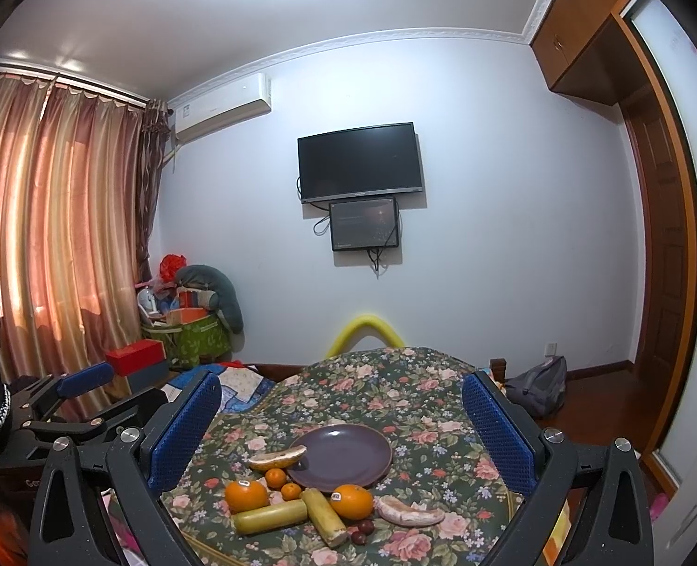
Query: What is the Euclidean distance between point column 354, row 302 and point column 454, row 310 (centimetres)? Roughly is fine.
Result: Somewhere around 62 cm.
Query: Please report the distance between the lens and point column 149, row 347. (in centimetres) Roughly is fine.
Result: That's 108 cm.
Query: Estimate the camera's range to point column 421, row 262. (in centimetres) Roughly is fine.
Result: 167 cm from the camera.
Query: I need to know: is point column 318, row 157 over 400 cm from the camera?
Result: Nope.
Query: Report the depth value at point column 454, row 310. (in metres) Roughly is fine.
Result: Roughly 1.66 m from the viewpoint.
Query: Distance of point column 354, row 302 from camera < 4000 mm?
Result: Yep.
